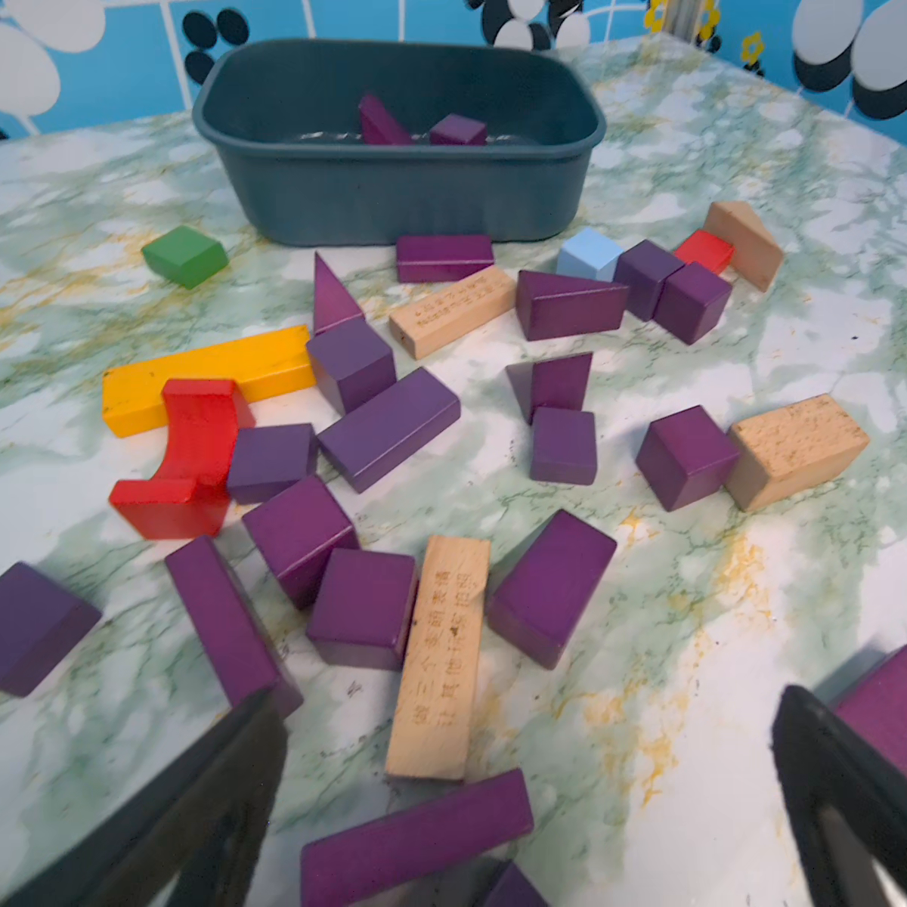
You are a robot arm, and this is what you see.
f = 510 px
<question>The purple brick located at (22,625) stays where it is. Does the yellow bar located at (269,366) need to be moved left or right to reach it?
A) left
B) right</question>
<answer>A</answer>
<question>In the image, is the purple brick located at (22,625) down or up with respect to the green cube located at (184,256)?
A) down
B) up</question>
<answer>A</answer>
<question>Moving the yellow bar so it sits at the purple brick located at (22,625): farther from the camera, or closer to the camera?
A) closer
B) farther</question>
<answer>A</answer>
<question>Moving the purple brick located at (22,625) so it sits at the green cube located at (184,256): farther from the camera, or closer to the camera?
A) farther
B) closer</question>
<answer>A</answer>
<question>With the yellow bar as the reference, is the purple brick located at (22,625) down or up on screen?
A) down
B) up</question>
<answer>A</answer>
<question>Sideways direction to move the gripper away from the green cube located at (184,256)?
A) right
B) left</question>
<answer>A</answer>
